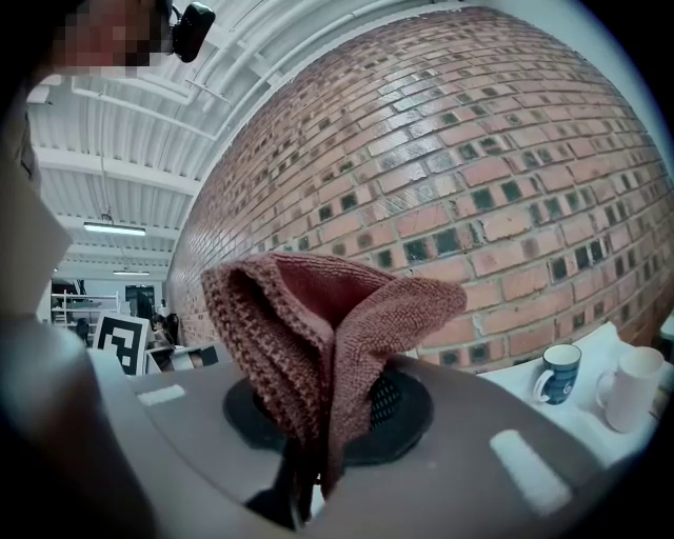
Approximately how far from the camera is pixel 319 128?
0.485 meters

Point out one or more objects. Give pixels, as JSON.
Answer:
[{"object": "cloth", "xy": [317, 338]}]

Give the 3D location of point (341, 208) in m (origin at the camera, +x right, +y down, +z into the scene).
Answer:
(0.018, -0.159, 0.423)

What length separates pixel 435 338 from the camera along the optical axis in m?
0.291

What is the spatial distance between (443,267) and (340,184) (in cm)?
34.5

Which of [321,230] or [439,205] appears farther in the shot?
[321,230]

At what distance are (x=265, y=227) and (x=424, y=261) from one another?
57.2 centimetres

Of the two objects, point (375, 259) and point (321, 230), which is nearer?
point (375, 259)

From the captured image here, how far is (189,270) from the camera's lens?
1433mm

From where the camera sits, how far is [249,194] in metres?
0.707

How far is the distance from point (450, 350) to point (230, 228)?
3.520ft

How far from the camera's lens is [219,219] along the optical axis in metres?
0.914

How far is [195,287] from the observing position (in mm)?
1230

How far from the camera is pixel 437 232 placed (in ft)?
0.981

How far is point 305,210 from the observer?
1.618 ft

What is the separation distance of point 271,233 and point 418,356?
61.2 centimetres

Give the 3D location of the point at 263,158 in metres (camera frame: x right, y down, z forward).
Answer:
(-0.356, -0.541, 0.666)

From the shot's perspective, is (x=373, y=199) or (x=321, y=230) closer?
(x=373, y=199)
